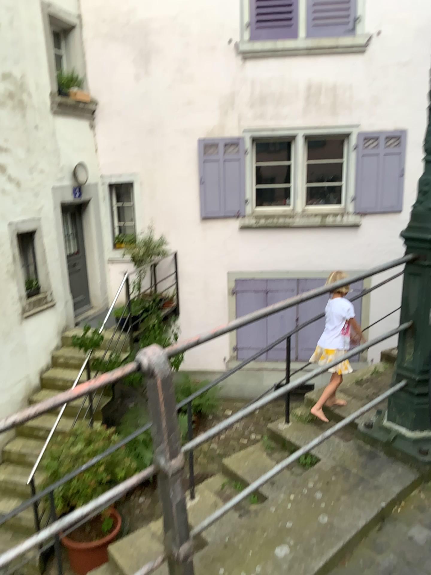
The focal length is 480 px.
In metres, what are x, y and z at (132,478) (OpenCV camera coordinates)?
(-0.27, 0.61, 1.51)

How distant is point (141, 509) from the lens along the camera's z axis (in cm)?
388

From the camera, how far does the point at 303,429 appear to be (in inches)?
169

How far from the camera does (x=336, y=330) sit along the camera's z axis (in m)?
4.14

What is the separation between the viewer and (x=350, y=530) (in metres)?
1.88

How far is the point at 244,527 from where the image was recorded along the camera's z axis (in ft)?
6.39

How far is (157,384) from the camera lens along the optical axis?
1.27 metres

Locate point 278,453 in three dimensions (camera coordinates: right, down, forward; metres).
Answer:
(0.53, 1.43, 4.05)

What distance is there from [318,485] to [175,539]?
0.92 m

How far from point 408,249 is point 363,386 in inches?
110

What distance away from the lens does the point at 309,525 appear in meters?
1.91

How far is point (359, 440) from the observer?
2.40 m

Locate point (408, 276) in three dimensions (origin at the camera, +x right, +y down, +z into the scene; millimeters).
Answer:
(861, -43, 2133)

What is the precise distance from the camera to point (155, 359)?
1.27 meters

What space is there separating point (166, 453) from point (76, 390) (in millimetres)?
312
